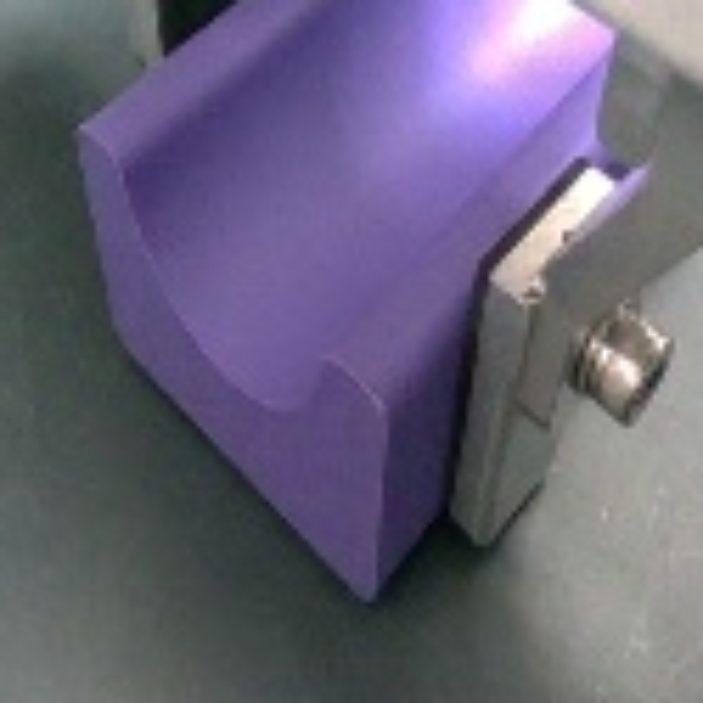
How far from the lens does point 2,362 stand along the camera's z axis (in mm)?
152

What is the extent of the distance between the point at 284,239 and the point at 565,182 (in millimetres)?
47

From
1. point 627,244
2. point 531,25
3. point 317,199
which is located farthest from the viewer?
point 531,25

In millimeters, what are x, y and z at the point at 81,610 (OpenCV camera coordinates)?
(-41, 29, 129)

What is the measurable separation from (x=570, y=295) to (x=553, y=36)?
7.9cm

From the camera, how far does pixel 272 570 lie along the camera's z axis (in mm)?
133

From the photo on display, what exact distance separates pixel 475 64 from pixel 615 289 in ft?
0.235

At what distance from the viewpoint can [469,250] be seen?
0.120 m

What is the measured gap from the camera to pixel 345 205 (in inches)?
6.01

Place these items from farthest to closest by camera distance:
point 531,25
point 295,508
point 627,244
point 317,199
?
point 531,25 → point 317,199 → point 295,508 → point 627,244

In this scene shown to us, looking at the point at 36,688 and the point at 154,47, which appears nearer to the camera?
the point at 36,688

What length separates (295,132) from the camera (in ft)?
0.502

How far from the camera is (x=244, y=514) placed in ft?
0.453

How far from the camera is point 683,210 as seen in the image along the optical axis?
0.101 m

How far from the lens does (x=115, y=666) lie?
124 millimetres

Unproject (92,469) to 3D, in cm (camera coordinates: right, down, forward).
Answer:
(-4.3, 1.5, 14.2)

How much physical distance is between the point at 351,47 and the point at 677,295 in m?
0.068

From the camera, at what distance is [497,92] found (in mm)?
169

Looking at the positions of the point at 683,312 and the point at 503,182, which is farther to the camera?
the point at 683,312

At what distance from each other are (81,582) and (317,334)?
0.154ft

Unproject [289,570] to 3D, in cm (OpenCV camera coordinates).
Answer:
(-1.0, 2.5, 13.3)

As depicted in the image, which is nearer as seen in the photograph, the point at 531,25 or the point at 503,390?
the point at 503,390

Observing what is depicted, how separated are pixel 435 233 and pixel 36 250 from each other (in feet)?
0.247
